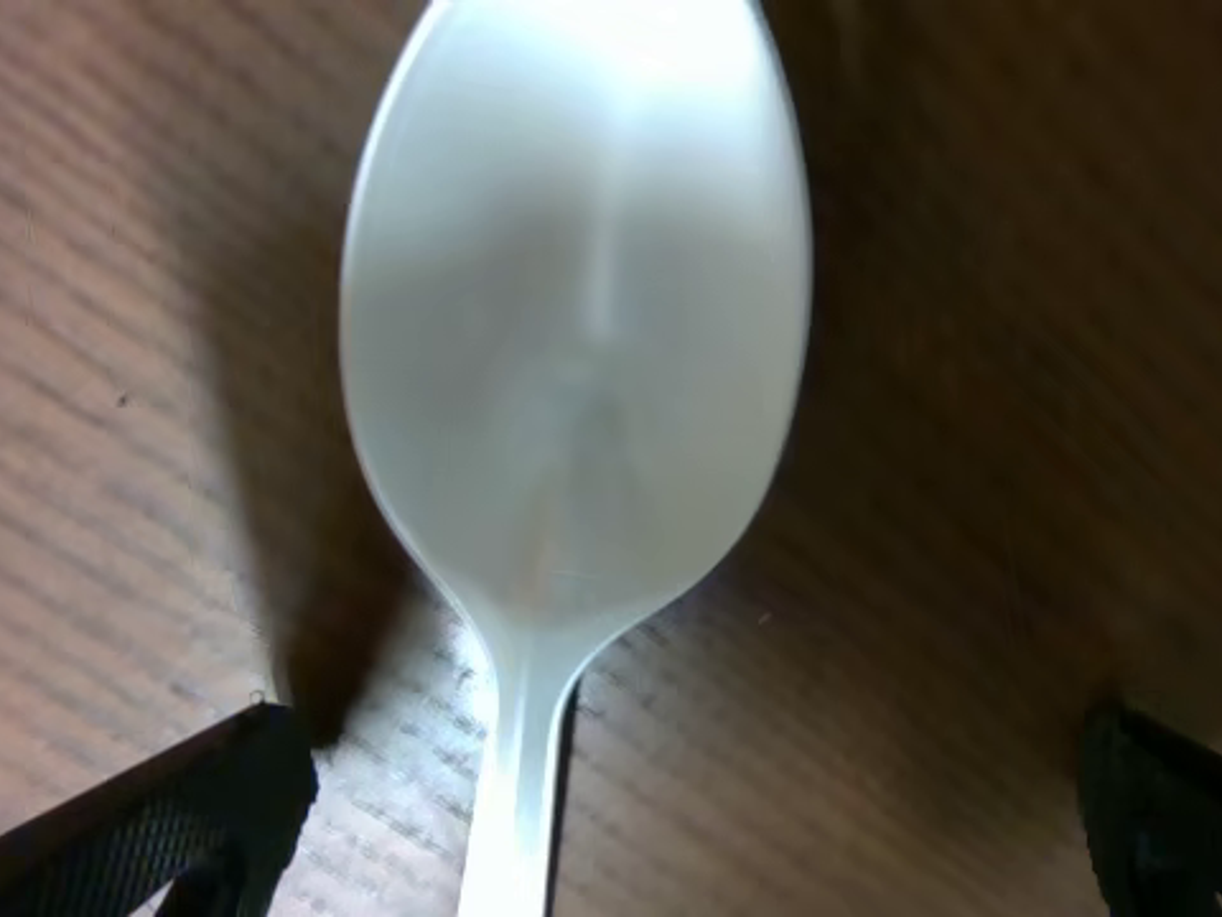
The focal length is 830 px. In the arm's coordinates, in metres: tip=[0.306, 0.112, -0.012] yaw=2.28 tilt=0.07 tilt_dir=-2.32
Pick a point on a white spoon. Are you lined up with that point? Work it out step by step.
White spoon: at (579, 258)
Spot straight below the gripper: (676, 740)
Gap right in the picture ≈ -0.009 m
Gap up in the picture ≈ 0.056 m
Picture right, in the arm's axes = (cos(yaw), sin(yaw)) = (cos(2.28), sin(2.28)) = (-0.651, 0.759)
Picture up, in the arm's axes = (-sin(yaw), cos(yaw)) = (-0.759, -0.651)
Move = gap right * picture right + gap up * picture up = -0.009 * (-0.651, 0.759) + 0.056 * (-0.759, -0.651) = (-0.037, -0.043) m
Goal = tip + move = (0.306, 0.112) + (-0.037, -0.043) = (0.269, 0.069) m
Length of the move = sqrt((-0.037)^2 + (-0.043)^2) = 0.057 m
Lined up (within 0.02 m)? 0.057 >= 0.02, so no
